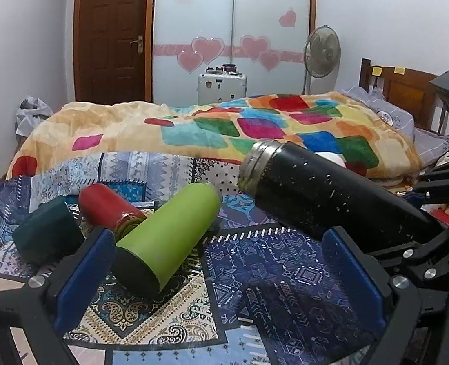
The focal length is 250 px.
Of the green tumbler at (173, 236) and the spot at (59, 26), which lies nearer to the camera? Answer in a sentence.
The green tumbler at (173, 236) is nearer the lens.
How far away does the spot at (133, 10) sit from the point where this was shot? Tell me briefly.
Estimated at 2.07 m.
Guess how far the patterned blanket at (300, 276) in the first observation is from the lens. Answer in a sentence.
The depth is 0.27 m.
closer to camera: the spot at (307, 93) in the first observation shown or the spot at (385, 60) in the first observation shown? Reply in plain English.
The spot at (385, 60) in the first observation shown, it seems.
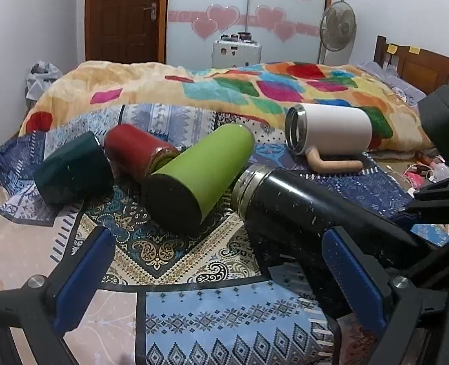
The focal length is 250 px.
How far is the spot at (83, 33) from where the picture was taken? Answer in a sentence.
The spot at (83, 33) sits about 2.06 m away.
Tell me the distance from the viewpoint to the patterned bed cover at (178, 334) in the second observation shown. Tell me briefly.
Close to 0.15 m.
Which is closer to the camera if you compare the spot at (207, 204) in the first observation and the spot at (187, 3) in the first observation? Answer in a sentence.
The spot at (207, 204) in the first observation is the nearer one.
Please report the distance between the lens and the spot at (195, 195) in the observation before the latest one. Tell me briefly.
0.31 m, roughly.
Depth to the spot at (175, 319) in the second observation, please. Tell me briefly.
About 0.16 m.
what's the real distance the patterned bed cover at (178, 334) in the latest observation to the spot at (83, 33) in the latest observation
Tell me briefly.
approx 2.96 m
